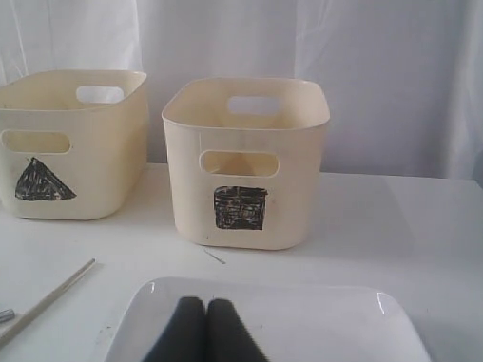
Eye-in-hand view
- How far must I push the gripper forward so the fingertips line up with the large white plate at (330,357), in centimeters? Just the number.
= 20.7
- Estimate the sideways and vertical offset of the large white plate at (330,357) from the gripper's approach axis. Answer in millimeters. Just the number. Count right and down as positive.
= [103, 175]
